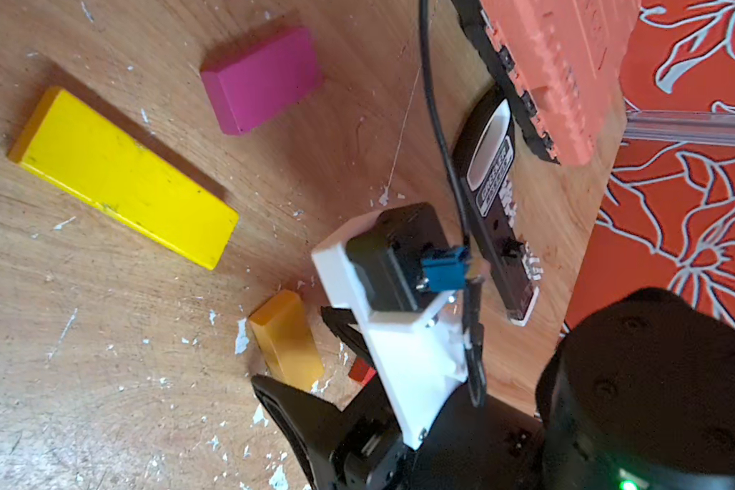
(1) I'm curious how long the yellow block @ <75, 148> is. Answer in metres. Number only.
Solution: 0.090
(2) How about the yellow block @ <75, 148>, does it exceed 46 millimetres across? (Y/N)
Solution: N.
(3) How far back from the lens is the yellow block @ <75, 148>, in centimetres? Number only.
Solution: 17.6
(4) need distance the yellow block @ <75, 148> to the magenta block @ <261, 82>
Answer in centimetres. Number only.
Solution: 9.0
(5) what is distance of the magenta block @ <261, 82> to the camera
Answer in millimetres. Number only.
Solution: 229
